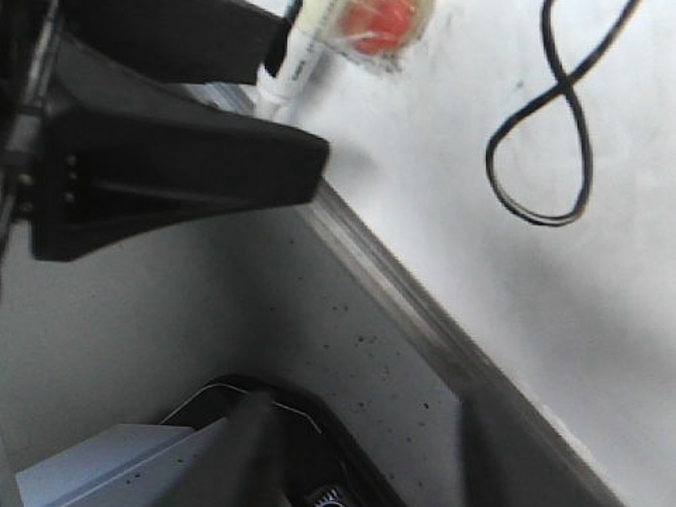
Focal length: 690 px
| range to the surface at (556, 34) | 6.9 inches |
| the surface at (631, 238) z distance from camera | 7.1 inches |
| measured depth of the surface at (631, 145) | 6.8 inches |
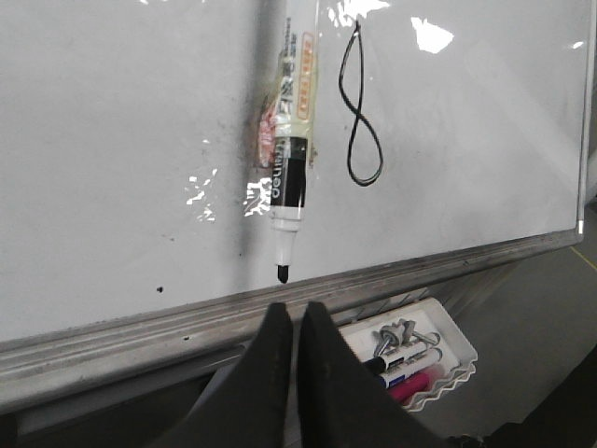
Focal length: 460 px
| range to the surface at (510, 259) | 16.6 inches |
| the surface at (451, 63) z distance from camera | 12.7 inches |
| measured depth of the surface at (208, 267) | 7.5 inches |
